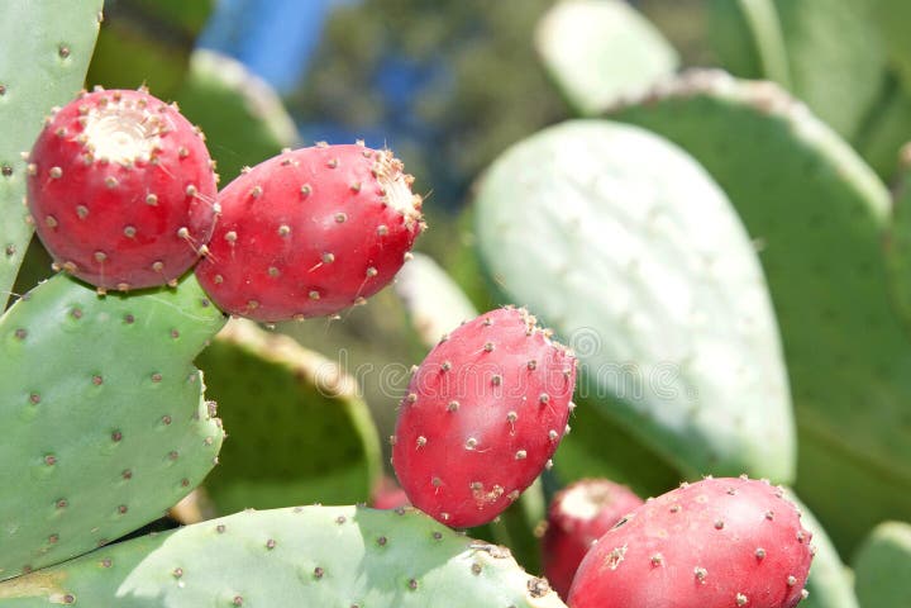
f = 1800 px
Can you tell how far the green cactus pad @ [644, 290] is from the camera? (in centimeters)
76.2
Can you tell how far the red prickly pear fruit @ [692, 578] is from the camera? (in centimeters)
54.9
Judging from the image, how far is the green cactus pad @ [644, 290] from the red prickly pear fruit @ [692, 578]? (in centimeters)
23.4
